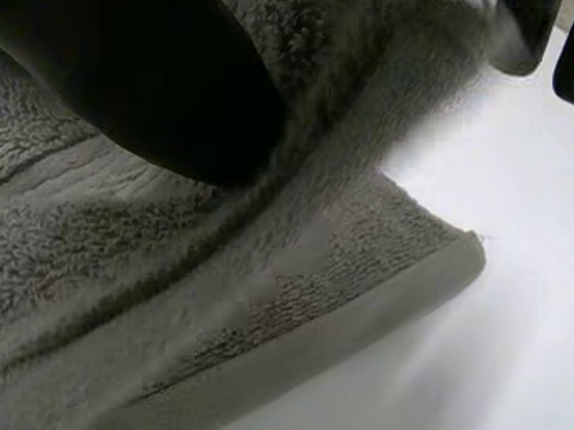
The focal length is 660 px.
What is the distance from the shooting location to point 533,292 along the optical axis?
0.315 metres

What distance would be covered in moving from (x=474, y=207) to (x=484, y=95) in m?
0.110

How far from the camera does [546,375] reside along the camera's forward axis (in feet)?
0.923

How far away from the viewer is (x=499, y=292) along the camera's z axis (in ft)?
1.011

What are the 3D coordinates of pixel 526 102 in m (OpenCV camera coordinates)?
(0.175, -0.082, 0.473)

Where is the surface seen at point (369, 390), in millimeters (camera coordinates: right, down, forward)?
(32, 69, 253)

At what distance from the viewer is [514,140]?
0.419 metres

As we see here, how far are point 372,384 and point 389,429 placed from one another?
19 millimetres

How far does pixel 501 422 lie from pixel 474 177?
153mm

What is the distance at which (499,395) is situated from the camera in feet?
0.879

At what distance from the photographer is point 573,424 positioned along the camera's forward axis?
0.266m

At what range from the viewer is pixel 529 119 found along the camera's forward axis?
1.485ft

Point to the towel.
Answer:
(47,314)

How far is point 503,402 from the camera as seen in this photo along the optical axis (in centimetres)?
26.6
